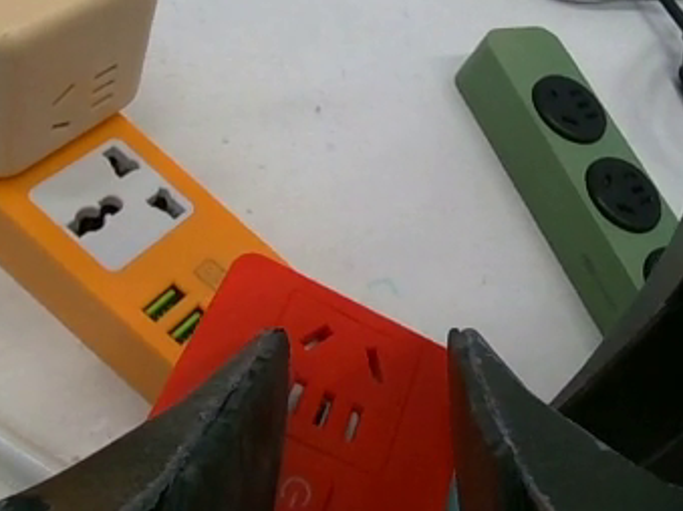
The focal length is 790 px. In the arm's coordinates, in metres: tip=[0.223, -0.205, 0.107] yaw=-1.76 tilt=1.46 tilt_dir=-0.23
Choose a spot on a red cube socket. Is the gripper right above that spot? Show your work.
Red cube socket: pixel (367, 469)
Going straight down, the gripper lands at: (345, 377)
Offset right in the picture ≈ 0.006 m
Offset up in the picture ≈ -0.018 m
Picture right, in the arm's axes = (cos(yaw), sin(yaw)) = (cos(-1.76), sin(-1.76)) = (-0.188, -0.982)
Picture up, in the arm's axes = (-sin(yaw), cos(yaw)) = (0.982, -0.188)
Move = offset right * picture right + offset up * picture up = 0.006 * (-0.188, -0.982) + (-0.018) * (0.982, -0.188) = (-0.019, -0.003) m
Target = tip + move = (0.223, -0.205) + (-0.019, -0.003) = (0.204, -0.208) m
Length of the move = sqrt((-0.019)^2 + (-0.003)^2) = 0.019 m
Lined up (within 0.02 m)? 0.019 < 0.02, so yes
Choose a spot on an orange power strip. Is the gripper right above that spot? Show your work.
Orange power strip: pixel (121, 244)
Going straight down, the gripper lands at: (345, 377)
Offset right in the picture ≈ -0.048 m
Offset up in the picture ≈ 0.054 m
Picture right, in the arm's axes = (cos(yaw), sin(yaw)) = (cos(-1.76), sin(-1.76)) = (-0.188, -0.982)
Picture up, in the arm's axes = (-sin(yaw), cos(yaw)) = (0.982, -0.188)
Move = offset right * picture right + offset up * picture up = -0.048 * (-0.188, -0.982) + 0.054 * (0.982, -0.188) = (0.062, 0.037) m
Target = tip + move = (0.223, -0.205) + (0.062, 0.037) = (0.285, -0.168) m
Length of the move = sqrt(0.062^2 + 0.037^2) = 0.072 m
Lined up (within 0.02 m)? 0.072 >= 0.02, so no
